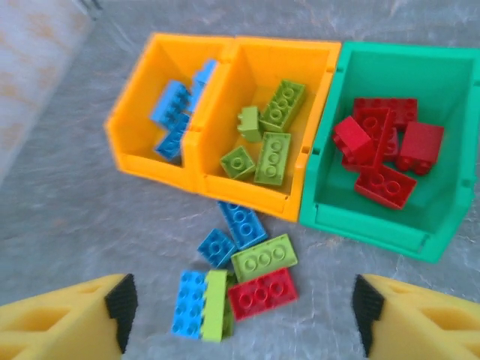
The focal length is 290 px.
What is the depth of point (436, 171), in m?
0.272
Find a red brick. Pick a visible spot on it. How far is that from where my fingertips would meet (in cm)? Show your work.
Where the fingertips would meet: pixel (244, 287), depth ≈ 9.3 cm
Red brick: pixel (261, 292), depth ≈ 28.6 cm
Forward = object depth - fingertip depth = 28.6 - 9.3 = 19.3 cm
Right of the fingertips ≈ 1.8 cm
Down from the fingertips ≈ 7.8 cm
Total distance = √(forward² + right² + down²) = √(19.3² + 1.8² + 7.8²) = 20.9 cm
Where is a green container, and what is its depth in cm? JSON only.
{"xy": [367, 226], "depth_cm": 25.6}
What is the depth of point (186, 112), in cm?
41.2
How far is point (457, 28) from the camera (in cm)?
34.6
